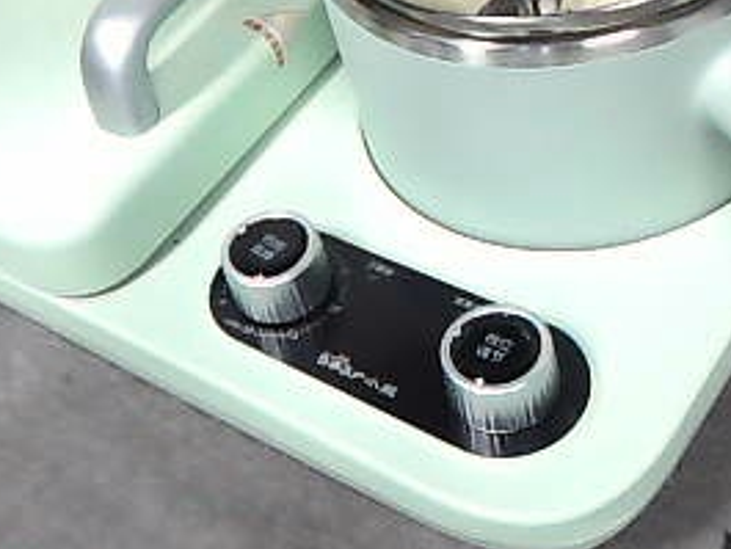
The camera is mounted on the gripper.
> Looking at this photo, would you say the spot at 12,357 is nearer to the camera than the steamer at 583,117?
No.
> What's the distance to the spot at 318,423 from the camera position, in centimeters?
Roughly 38 cm.
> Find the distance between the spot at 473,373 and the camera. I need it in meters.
Roughly 0.36 m.
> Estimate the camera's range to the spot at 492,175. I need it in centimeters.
Roughly 38 cm.
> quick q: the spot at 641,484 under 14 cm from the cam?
No.
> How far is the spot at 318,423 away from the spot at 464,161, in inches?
Roughly 4 in.
